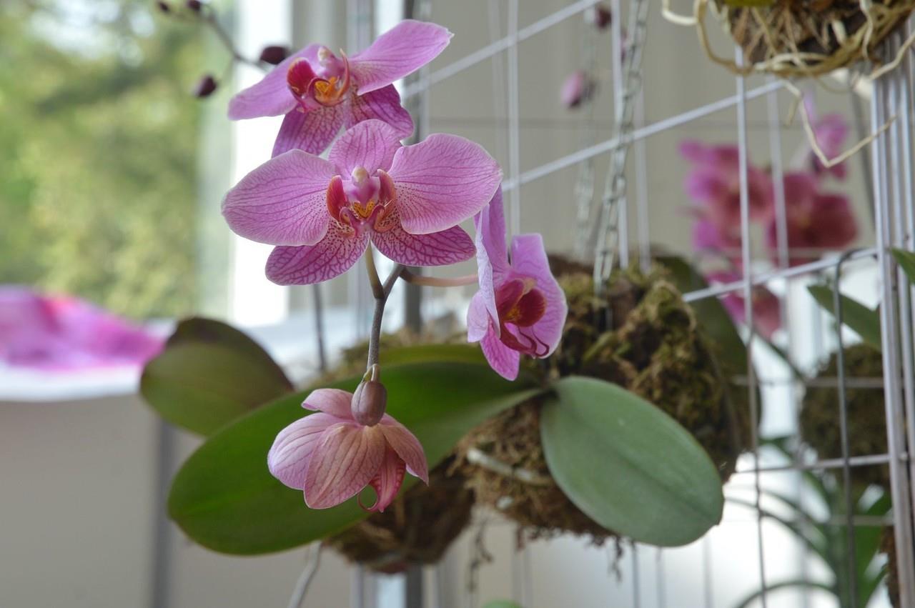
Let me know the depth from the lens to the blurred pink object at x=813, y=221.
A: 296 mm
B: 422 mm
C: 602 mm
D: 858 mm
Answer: D
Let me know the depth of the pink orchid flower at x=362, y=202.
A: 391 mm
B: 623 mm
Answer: A
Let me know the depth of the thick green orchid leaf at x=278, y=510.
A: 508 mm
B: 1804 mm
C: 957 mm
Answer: A
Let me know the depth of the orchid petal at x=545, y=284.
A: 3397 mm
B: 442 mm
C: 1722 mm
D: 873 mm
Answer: B
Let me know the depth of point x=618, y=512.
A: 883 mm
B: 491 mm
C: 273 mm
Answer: B
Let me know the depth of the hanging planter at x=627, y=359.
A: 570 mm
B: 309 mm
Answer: A
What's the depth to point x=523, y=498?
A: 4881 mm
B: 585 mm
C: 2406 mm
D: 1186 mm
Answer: B
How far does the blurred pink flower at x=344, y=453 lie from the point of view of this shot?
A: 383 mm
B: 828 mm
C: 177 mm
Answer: A
